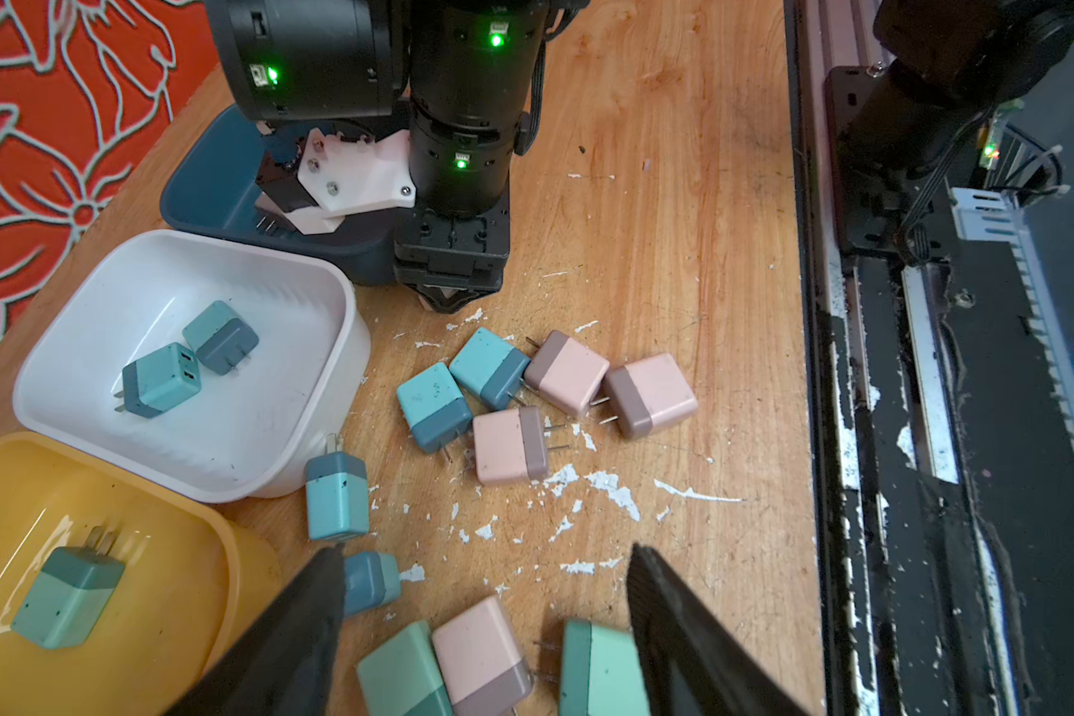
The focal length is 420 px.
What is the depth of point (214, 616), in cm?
27.2
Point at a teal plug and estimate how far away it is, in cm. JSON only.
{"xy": [78, 579], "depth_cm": 27.0}
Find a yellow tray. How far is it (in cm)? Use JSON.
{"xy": [24, 500], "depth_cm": 31.1}
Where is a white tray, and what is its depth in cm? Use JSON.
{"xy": [232, 445], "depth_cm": 32.5}
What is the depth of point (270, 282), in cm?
36.0
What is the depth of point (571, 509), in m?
0.269
